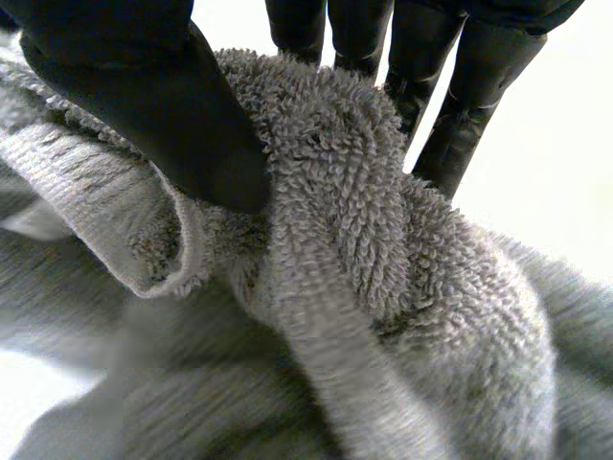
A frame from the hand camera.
**Question:** Find the depth of the point at (573, 126). Report lengths in metres. Tell me briefly.
**Answer:** Estimated at 0.571 metres.

**Question:** What distance separates the point at (534, 129) from the camera? Report lengths in metres. Tell me briefly.
**Answer:** It's roughly 0.608 metres from the lens.

**Question:** Which sits closer to the camera, the point at (602, 189) or the point at (503, 149), in this frame? Tell me briefly.
**Answer:** I'd say the point at (602, 189).

**Question:** From the camera's point of view, is the point at (540, 123) more than 1.3 metres away?
**Answer:** no

**Question:** So how far away from us is the point at (548, 192) in this picture? Report lengths in metres. Tell me briefly.
**Answer:** It's roughly 0.600 metres from the lens.

**Question:** distance camera the point at (549, 181)
Report lengths in metres. Tell me briefly.
**Answer:** 0.598 metres.

